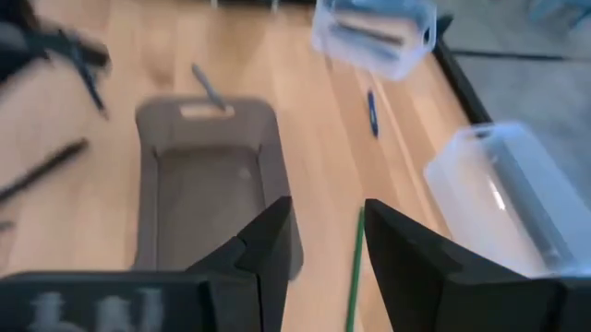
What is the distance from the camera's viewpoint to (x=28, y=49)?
0.770ft

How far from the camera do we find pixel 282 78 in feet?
1.520

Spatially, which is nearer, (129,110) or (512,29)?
(129,110)

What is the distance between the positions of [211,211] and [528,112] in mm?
2378

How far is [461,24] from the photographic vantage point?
7.750 feet

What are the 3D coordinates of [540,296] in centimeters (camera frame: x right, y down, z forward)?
(3.1, 1.7, 3.7)

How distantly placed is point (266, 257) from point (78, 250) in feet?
1.005

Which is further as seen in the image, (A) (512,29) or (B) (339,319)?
(A) (512,29)

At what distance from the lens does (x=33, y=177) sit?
1.020 feet

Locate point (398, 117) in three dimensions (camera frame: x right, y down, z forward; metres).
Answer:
(0.165, -0.075, 0.479)

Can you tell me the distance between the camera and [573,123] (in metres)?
2.052

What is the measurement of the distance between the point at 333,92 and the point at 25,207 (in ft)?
1.332

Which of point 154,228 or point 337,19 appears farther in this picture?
point 337,19

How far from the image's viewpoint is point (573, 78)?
7.690 ft

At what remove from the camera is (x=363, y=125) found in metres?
0.454

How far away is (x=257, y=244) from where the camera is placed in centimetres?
7.2

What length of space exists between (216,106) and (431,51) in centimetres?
47.0

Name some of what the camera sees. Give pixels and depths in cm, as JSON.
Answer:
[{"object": "grey bin", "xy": [208, 184], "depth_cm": 35.1}, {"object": "green pencil", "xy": [355, 267], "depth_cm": 34.1}]
